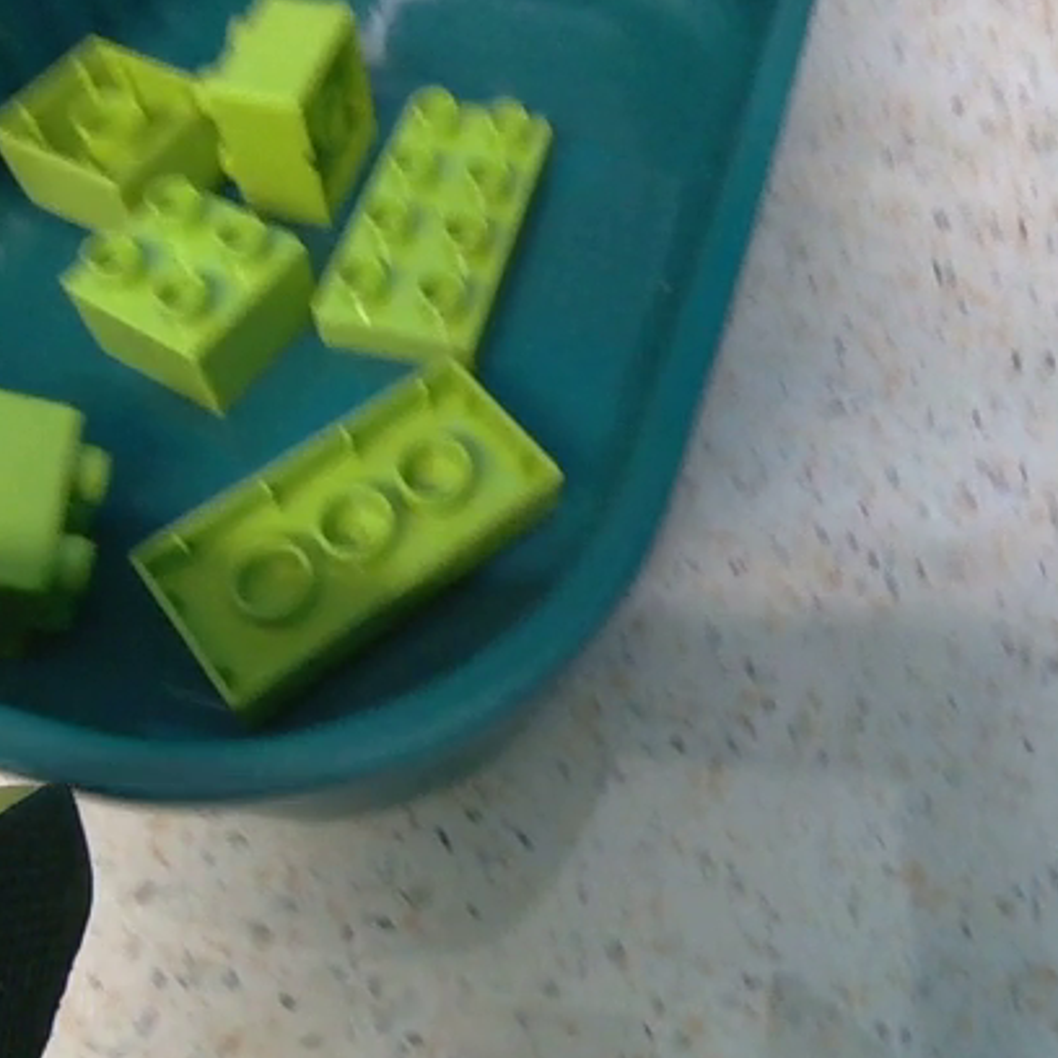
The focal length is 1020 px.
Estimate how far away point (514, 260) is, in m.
0.210
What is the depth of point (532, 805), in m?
0.157
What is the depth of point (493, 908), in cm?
15.0
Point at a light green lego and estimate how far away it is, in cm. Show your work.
Pixel: (312, 553)
Endpoints: (188, 641), (513, 422)
Span in the image = sqrt((513 - 188)^2 + (641 - 422)^2) = 392 px
True span ≈ 6.1 cm
Depth = focal length * true span / span in the image = 1020 * 6.1 / 392 = 15.9 cm
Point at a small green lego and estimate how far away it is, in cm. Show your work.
Pixel: (110, 120)
Endpoints: (14, 171), (192, 92)
Span in the image = sqrt((192 - 14)^2 + (171 - 92)^2) = 195 px
True span ≈ 3.8 cm
Depth = focal length * true span / span in the image = 1020 * 3.8 / 195 = 19.9 cm
